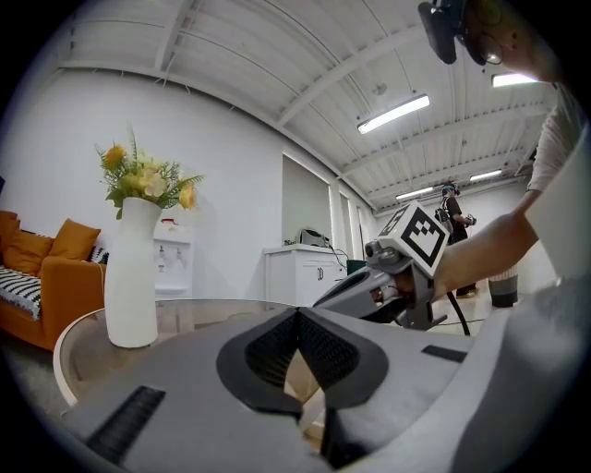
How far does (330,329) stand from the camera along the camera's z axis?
0.070 m

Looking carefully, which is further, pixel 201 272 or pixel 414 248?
pixel 201 272

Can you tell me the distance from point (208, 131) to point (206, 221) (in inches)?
44.59

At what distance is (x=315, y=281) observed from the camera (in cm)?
133.3

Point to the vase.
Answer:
[130,273]

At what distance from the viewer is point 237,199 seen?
1438mm

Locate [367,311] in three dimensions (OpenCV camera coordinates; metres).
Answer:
(0.079, 0.084, 0.133)

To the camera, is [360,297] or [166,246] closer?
[360,297]

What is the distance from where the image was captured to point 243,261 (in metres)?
1.355

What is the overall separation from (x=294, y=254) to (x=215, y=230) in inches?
30.70

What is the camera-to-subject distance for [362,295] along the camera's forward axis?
134 millimetres

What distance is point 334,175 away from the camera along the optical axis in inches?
131.57

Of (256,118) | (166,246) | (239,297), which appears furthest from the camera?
(256,118)

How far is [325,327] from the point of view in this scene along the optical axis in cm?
7.3

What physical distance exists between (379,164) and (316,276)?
3.344 metres

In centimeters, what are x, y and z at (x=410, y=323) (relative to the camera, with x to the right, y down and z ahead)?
(15.0, 11.5, 13.3)

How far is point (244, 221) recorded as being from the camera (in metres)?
1.452

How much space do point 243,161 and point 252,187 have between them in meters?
0.379
